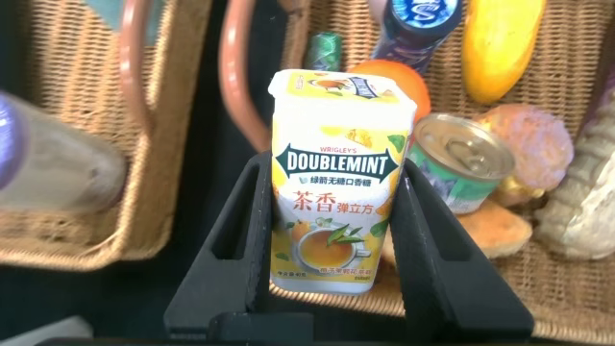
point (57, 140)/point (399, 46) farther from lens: point (399, 46)
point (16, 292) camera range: 266 mm
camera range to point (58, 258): 208 mm
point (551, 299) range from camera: 253 mm
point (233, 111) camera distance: 176 mm
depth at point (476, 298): 70 mm
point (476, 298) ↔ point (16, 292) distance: 355 mm
